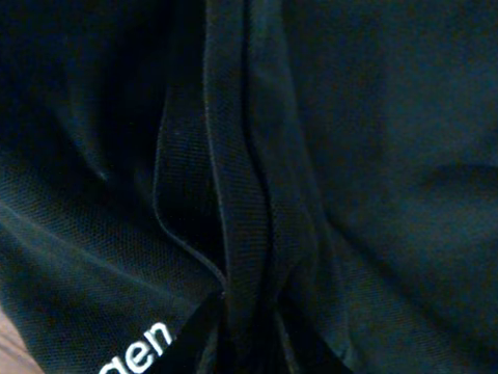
Q: Picture the camera frozen in place: which way must the small white logo near [140, 358] move to reach the horizontal centre of the image?
[A] right
[B] left
A: [A] right
Q: Relative to where the small white logo near [140, 358] is in the frame, is the black garment near [186, 255] up or down?
[A] up
[B] down
A: [A] up
Q: what side of the black garment near [186, 255] is the gripper on, horizontally speaking, in this image?
[A] left
[B] right
A: [B] right
